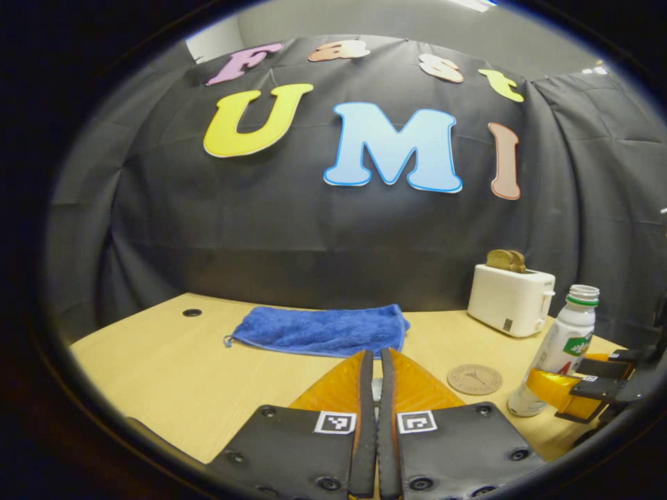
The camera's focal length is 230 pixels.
### What distance separates the spot at pixel (347, 272) from the camera?
~64.3 cm.

### Work out which of the spot at pixel (382, 321) and the spot at pixel (267, 170) is closer to the camera.
The spot at pixel (382, 321).

### Camera distance of the spot at pixel (406, 297)?
~64.2 cm.

